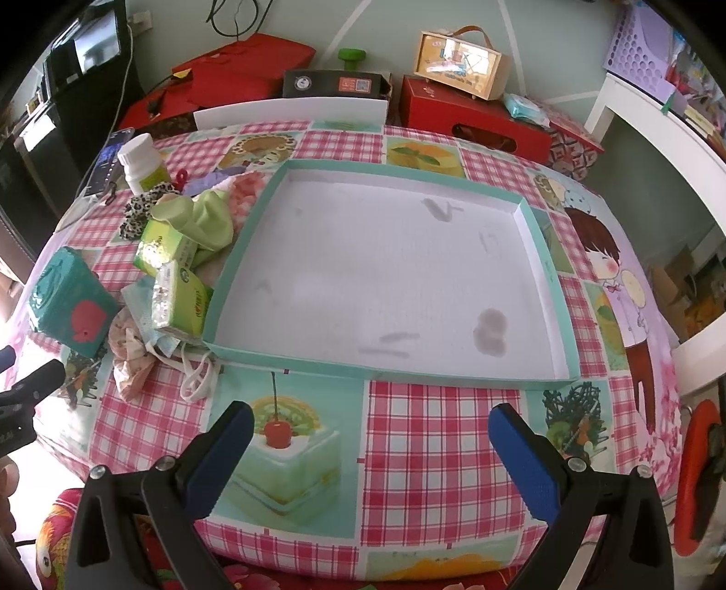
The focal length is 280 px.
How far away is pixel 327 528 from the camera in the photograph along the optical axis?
0.435ft

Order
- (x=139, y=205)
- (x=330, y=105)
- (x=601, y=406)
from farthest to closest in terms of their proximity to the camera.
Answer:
1. (x=330, y=105)
2. (x=139, y=205)
3. (x=601, y=406)

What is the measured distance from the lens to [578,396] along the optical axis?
7.41 inches

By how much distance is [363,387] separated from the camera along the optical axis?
0.192 m

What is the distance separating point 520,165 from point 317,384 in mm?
475

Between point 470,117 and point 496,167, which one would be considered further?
point 470,117

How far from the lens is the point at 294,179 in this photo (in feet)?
1.016

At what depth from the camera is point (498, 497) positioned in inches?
5.72

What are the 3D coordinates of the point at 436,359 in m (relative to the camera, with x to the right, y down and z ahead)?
(0.055, 0.048, 0.203)

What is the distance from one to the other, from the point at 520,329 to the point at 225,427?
0.237 metres

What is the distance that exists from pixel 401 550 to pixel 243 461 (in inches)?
4.86

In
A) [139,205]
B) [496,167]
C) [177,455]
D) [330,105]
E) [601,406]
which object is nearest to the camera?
[177,455]

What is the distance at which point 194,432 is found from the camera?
0.162m

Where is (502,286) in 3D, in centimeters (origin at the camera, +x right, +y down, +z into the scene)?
(13.3, -1.1, 24.7)

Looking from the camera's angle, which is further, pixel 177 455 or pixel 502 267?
pixel 502 267

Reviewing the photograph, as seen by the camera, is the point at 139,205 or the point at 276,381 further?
the point at 139,205

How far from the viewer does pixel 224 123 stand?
45.5 centimetres

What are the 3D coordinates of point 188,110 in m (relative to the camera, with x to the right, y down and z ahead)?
(-0.383, -0.418, 0.433)

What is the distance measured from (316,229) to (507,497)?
286 mm

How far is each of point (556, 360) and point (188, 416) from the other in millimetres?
312

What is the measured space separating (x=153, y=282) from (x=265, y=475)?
0.596 feet

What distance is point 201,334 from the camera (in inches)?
6.88

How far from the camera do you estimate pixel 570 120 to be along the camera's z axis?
1.680 feet
